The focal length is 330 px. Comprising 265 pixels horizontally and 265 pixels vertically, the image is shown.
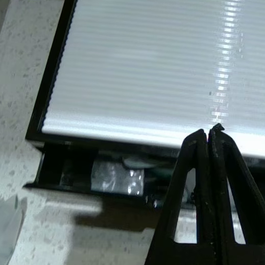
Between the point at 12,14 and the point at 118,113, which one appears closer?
the point at 118,113

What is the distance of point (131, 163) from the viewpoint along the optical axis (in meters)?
0.23

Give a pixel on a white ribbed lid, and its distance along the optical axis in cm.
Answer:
(190, 66), 24.0 cm

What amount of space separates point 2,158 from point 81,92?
0.353 feet

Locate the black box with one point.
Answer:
[190,183]

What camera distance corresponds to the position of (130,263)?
254 mm

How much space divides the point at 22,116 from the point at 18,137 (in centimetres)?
2.0

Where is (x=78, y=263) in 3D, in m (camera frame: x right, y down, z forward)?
(-0.041, 0.102, 0.258)

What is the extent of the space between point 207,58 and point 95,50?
0.269 ft

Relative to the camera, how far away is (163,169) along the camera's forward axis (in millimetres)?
237

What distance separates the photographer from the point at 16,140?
0.30m

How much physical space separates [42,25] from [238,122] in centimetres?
22.9

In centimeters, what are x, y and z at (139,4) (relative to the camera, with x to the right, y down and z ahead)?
(0.6, -9.9, 26.6)

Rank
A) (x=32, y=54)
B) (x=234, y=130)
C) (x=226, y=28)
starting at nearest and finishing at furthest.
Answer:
(x=234, y=130)
(x=226, y=28)
(x=32, y=54)

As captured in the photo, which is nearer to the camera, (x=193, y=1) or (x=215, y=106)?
(x=215, y=106)

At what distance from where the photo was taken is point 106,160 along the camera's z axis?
0.26 metres

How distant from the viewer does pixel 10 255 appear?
0.864ft

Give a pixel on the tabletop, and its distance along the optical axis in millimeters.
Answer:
[83,255], 261 millimeters

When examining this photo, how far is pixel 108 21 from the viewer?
0.26 metres

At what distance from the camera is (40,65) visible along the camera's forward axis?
1.092 ft
